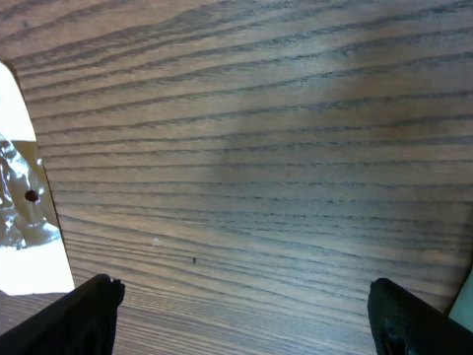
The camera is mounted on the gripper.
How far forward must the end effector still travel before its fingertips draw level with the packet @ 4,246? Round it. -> 11 cm
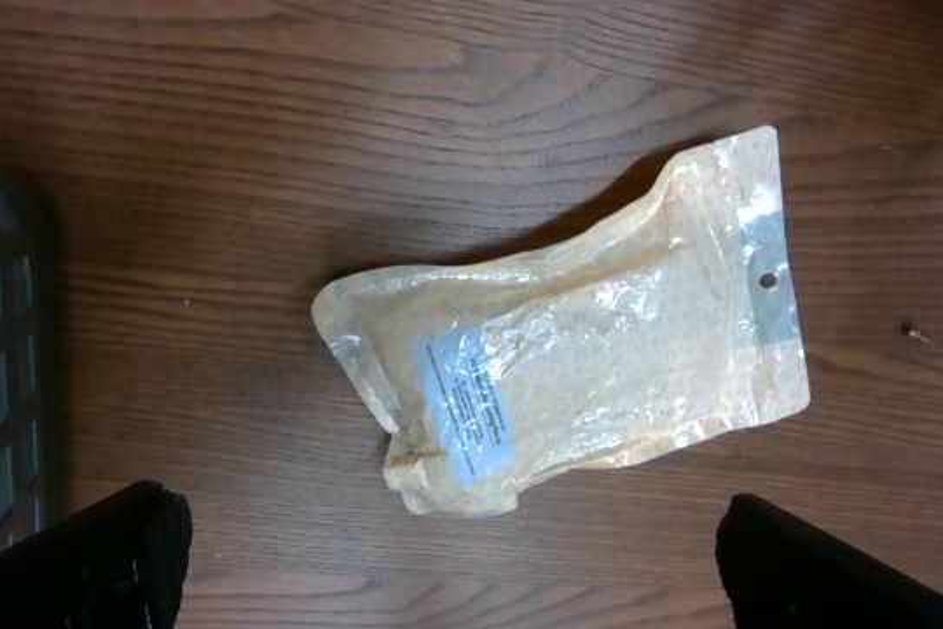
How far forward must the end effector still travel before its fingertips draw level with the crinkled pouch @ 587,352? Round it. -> 16 cm
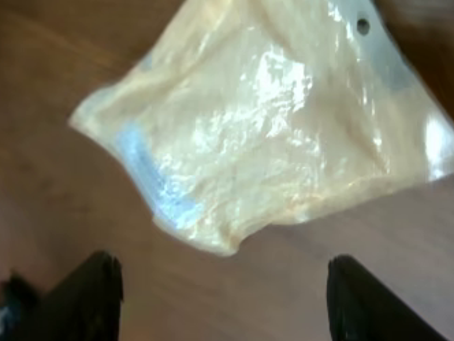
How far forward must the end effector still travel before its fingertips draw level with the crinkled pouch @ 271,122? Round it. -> 14 cm
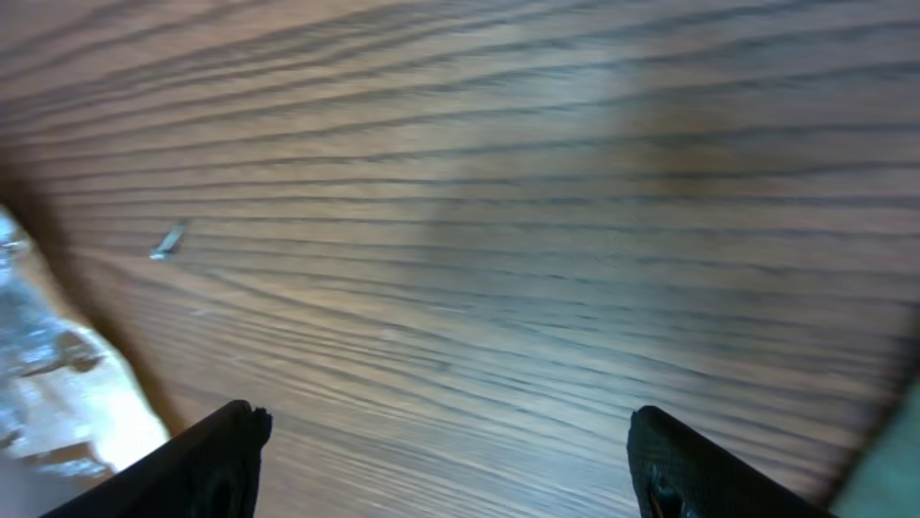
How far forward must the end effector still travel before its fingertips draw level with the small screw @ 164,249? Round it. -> 12 cm
